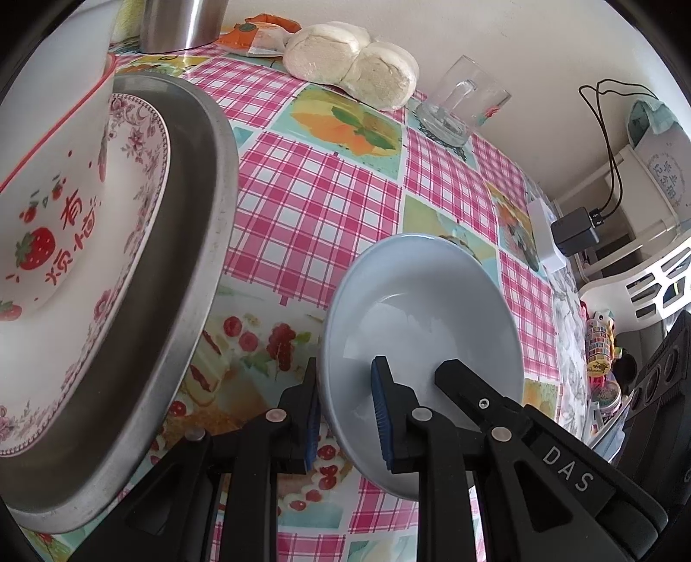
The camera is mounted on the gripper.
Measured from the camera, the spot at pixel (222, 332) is 12 cm away.
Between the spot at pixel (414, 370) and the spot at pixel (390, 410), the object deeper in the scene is the spot at pixel (414, 370).
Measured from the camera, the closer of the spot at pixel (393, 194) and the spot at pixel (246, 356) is the spot at pixel (246, 356).
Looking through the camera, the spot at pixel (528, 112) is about 33 cm away.
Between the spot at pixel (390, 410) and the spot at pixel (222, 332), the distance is 8 cm.
